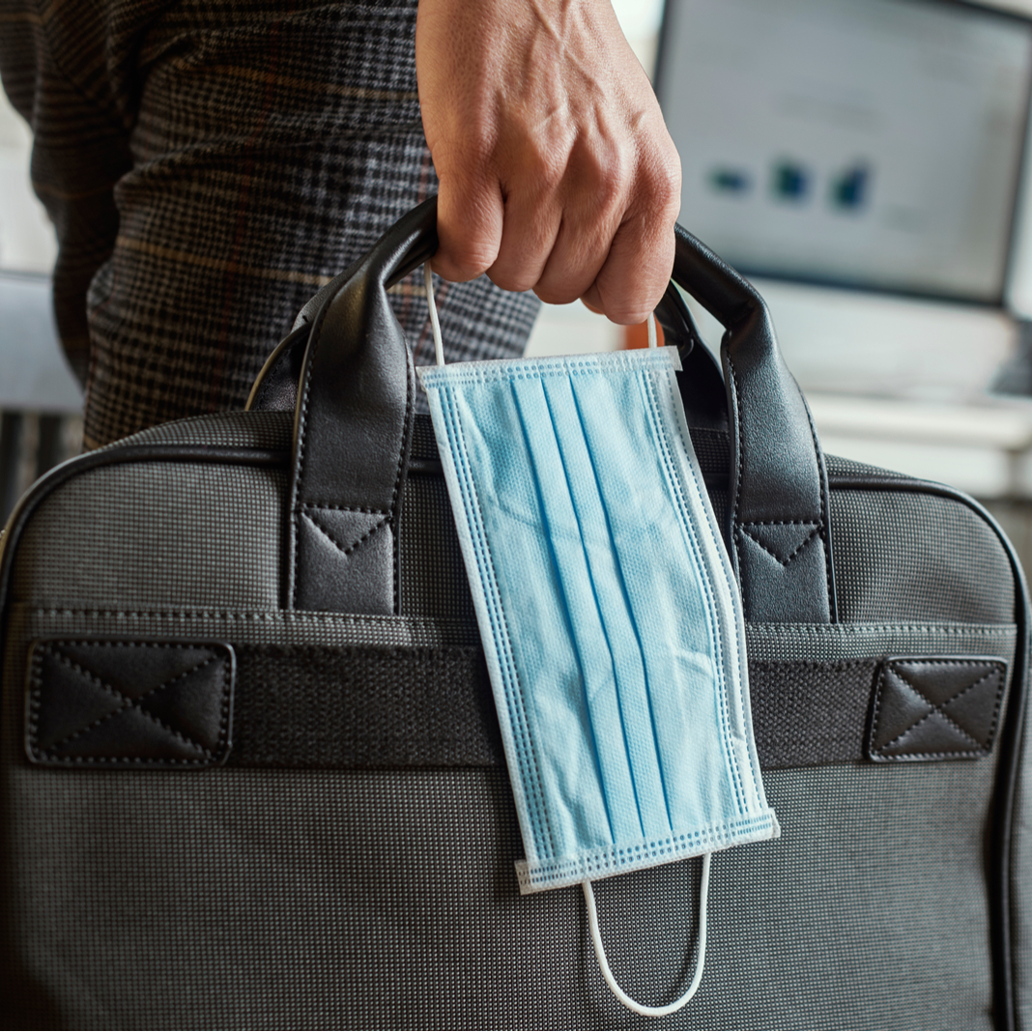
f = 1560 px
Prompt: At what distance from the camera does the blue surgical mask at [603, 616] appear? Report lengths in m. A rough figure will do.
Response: The camera is 0.54 metres from the blue surgical mask at [603, 616].

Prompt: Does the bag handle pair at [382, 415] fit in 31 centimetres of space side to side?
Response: yes

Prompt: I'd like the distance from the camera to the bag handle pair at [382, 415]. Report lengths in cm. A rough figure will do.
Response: The depth is 52 centimetres.

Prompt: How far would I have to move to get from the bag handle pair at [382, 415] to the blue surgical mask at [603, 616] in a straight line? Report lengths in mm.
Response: Looks like 103 millimetres.

